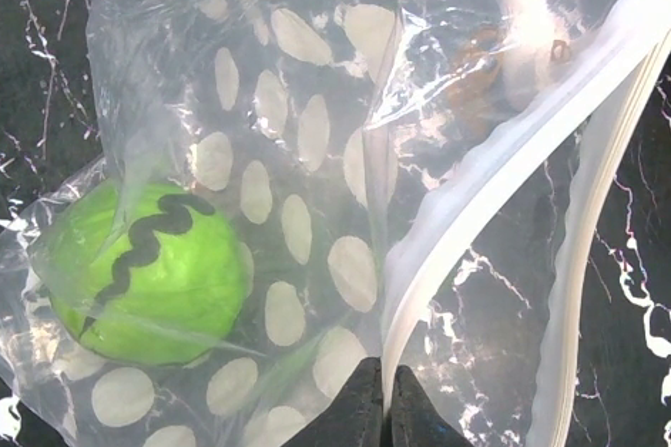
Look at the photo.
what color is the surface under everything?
black with white veins
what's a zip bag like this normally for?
Storing food or small items and keeping them sealed.
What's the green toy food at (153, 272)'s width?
3.6 in.
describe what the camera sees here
A gripper is at the edge of an open clear zip bag with pale oval spots, which has a round green object with a dark wavy line on it showing through the plastic, all on a black marbled surface.
